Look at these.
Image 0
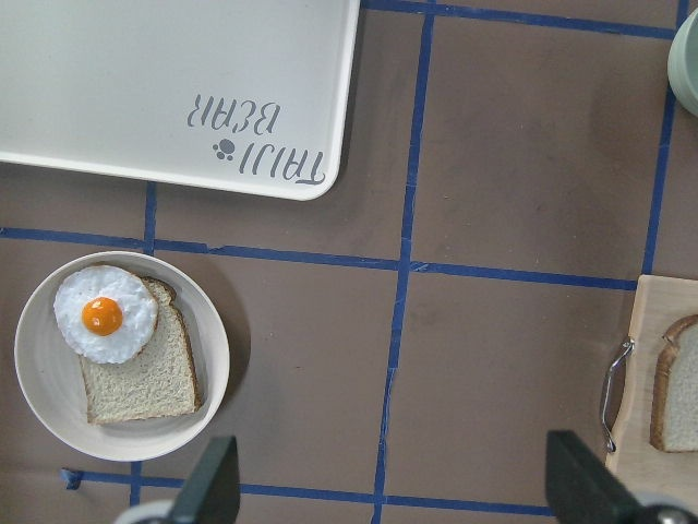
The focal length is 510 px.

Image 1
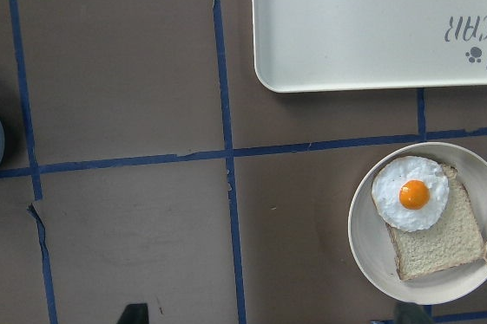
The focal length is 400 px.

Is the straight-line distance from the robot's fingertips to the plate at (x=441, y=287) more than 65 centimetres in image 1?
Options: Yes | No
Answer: No
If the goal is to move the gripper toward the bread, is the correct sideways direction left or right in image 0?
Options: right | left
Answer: right
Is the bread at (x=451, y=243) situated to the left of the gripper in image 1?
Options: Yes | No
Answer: No
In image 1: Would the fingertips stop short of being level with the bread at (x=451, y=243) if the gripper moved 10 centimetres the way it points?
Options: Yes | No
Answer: Yes
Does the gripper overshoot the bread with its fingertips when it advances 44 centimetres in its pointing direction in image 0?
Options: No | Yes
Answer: Yes
